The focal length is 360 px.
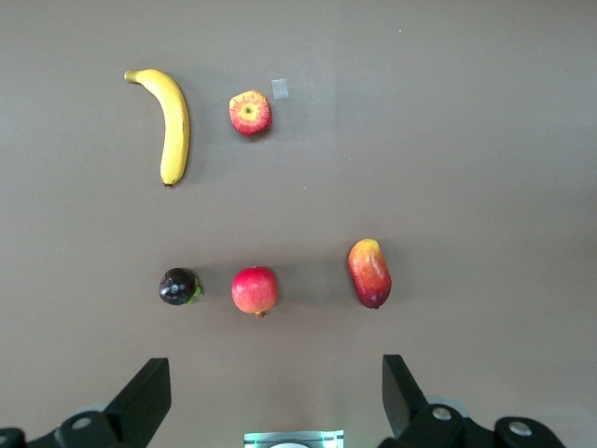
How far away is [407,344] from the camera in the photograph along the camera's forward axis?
2.232 feet

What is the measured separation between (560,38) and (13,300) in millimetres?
1043

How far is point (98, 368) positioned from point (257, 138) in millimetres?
520

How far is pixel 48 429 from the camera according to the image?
2.275 feet

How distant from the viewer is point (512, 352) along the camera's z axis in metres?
0.689

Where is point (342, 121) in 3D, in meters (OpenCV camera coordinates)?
(0.069, -0.178, 0.605)

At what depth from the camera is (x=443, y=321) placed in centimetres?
67.4

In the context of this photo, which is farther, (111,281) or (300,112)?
(111,281)

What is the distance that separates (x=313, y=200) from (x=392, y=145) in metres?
0.162

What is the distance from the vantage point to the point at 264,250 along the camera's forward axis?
0.640 metres

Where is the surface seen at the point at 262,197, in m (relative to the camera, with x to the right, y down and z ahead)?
(-0.067, -0.053, 0.624)

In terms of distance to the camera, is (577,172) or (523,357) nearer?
(577,172)

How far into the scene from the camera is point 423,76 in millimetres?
595

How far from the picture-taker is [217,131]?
60.3cm

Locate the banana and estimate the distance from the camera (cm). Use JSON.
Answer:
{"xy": [175, 121], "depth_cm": 56.5}

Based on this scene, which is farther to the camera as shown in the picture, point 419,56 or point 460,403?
point 460,403

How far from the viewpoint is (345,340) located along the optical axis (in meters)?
0.675

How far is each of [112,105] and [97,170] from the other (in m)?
0.110

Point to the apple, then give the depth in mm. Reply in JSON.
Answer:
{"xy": [250, 114], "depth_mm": 546}
